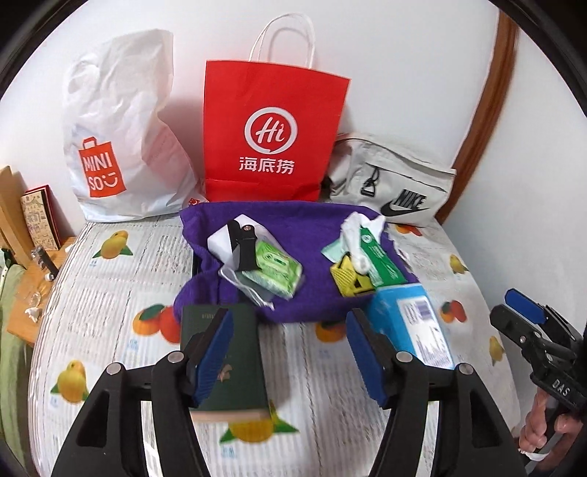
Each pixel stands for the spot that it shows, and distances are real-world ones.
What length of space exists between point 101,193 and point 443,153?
2.794 ft

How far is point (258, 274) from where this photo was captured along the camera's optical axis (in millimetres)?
283

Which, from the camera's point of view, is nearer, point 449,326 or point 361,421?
point 361,421

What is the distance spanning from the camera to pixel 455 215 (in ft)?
2.02

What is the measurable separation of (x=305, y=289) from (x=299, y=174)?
212 millimetres

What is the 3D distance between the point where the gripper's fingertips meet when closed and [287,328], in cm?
16.4

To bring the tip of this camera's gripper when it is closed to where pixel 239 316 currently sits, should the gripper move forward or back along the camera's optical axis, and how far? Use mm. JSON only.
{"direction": "forward", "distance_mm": 86}

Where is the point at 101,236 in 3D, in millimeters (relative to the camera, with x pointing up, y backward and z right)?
(34, -308, -347)

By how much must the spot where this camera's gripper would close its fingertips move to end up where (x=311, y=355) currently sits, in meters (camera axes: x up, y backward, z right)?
(-0.092, -0.134, 0.027)

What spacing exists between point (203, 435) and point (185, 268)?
23.2cm

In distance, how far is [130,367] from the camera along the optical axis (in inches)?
7.77

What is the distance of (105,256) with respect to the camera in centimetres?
28.7

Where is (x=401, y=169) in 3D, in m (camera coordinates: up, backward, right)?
(0.179, -0.408, 0.234)

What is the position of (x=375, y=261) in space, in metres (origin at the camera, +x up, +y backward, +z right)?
(-0.009, -0.330, 0.132)

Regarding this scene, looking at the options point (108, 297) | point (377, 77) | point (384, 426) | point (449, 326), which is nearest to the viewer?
point (384, 426)

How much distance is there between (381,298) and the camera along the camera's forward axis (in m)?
0.27

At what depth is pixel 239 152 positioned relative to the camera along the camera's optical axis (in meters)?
0.35

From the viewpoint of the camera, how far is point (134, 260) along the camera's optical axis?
29.7 centimetres

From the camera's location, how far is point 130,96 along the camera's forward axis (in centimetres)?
18.3

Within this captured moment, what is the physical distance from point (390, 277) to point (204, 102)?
398mm

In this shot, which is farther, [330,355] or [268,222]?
[268,222]

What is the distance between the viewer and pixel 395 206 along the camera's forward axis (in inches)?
17.70

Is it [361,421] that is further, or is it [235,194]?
[235,194]

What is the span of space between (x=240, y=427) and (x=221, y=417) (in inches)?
2.54

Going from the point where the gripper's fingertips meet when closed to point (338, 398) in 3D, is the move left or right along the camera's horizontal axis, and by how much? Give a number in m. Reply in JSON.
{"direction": "right", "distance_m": 0.059}

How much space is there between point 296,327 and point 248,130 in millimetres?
310

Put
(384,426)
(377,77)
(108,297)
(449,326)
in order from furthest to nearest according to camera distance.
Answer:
1. (377,77)
2. (449,326)
3. (108,297)
4. (384,426)
